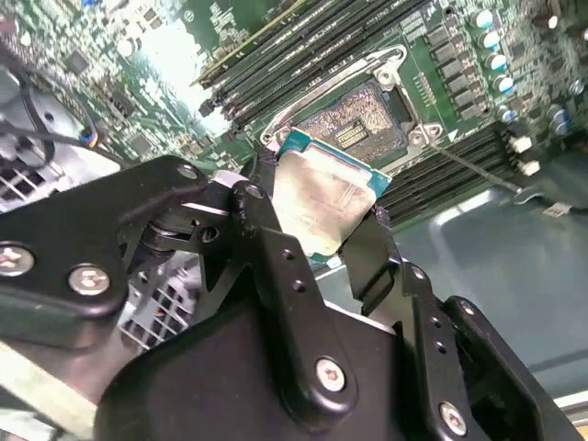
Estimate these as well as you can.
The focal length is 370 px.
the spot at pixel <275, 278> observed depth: 7.6 cm.
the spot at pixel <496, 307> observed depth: 20.4 cm.
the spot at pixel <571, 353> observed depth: 16.8 cm.
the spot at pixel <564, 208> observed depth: 21.7 cm.
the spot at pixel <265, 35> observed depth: 20.3 cm.
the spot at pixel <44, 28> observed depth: 20.6 cm.
